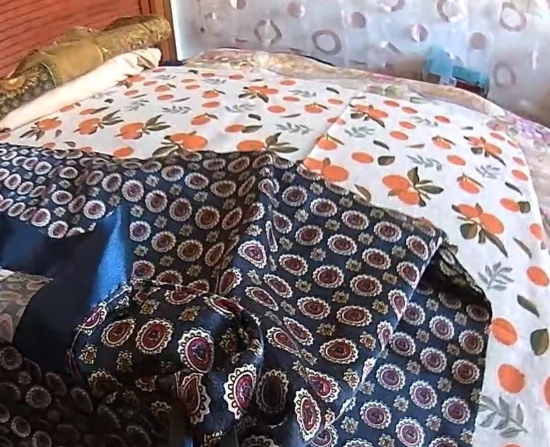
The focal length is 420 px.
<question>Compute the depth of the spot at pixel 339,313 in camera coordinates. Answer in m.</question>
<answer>~0.193 m</answer>
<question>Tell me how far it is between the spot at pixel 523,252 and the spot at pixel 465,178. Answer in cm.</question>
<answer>~9.6 cm</answer>
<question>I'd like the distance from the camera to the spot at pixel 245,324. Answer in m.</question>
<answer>~0.137 m</answer>
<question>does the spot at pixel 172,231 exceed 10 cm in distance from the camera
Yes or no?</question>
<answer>yes</answer>
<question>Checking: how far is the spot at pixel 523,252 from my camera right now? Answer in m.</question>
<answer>~0.279 m</answer>
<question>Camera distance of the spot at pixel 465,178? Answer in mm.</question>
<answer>~354 mm</answer>
